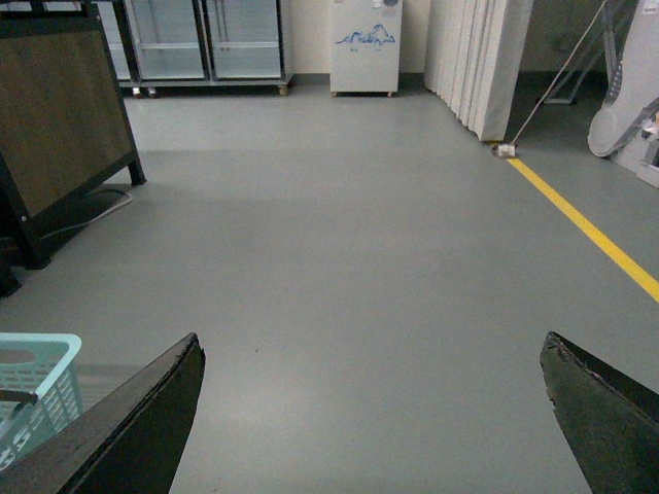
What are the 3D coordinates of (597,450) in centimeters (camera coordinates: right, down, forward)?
(5.3, 3.9, 8.1)

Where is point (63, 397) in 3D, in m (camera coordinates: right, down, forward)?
(-0.398, 0.218, 0.606)

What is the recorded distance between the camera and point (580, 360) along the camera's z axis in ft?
0.280

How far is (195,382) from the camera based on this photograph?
94 millimetres

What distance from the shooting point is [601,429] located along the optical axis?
0.260ft

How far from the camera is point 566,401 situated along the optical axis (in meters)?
0.088

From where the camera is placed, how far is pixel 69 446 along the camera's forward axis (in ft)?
0.212

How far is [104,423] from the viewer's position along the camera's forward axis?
0.069 meters

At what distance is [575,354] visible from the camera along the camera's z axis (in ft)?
0.286

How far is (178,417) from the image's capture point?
86 mm

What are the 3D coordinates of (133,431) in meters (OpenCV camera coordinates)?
(-0.034, 0.031, 0.071)

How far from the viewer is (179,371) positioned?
8.5cm
